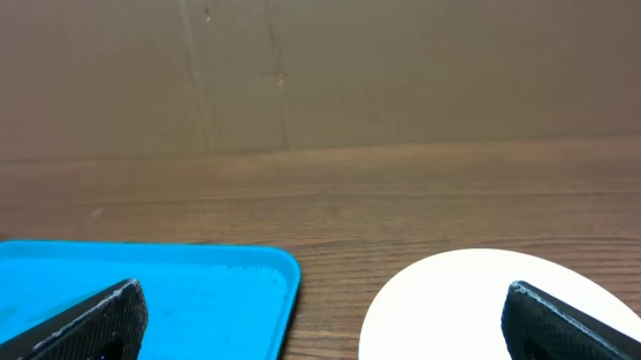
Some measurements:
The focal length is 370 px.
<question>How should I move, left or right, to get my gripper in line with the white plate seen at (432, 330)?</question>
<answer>Right</answer>
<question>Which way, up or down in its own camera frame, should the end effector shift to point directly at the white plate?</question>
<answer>Down</answer>
